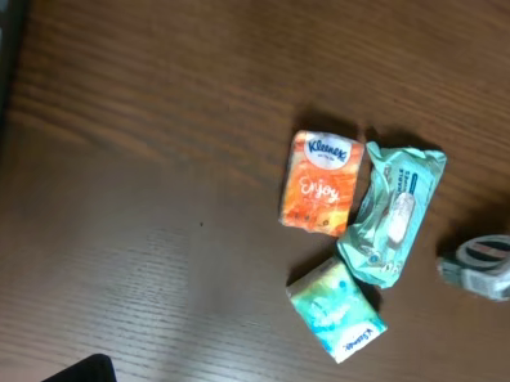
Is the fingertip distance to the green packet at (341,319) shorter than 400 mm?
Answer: Yes
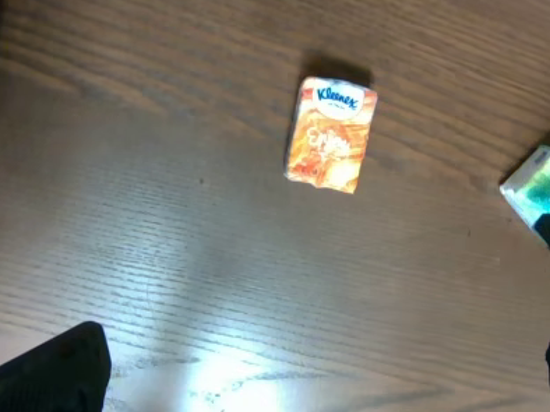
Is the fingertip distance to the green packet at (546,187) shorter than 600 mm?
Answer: Yes
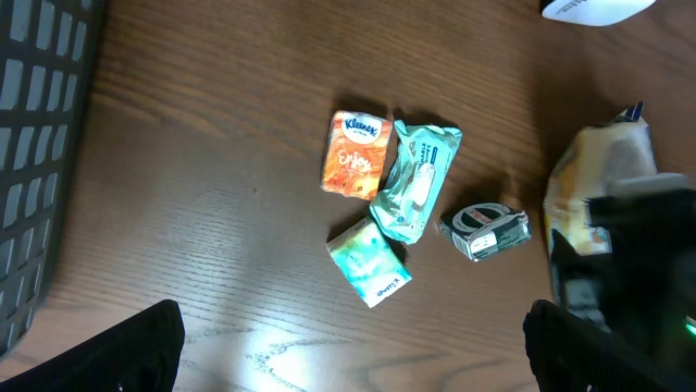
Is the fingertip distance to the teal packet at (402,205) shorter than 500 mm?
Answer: Yes
